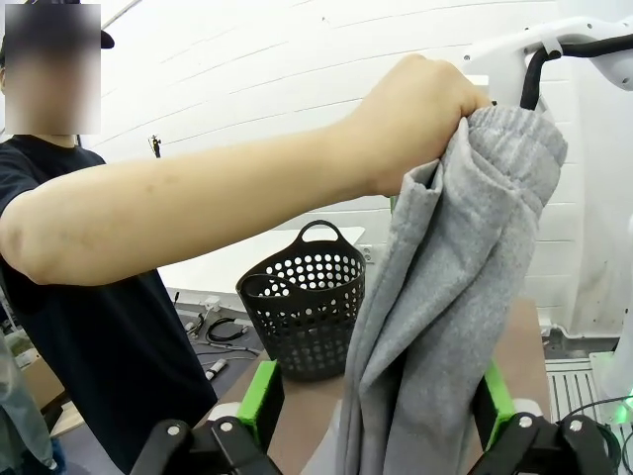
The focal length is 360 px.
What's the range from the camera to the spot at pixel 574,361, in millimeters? It's roughly 671 mm from the lens.
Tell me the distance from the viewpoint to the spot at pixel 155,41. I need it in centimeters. 193.9 cm.
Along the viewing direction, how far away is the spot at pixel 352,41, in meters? Close to 1.559 m.
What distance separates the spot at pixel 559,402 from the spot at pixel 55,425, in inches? Approximately 98.0 in.
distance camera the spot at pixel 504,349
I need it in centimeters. Depth: 60.8 cm.
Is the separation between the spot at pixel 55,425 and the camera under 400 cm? Yes.
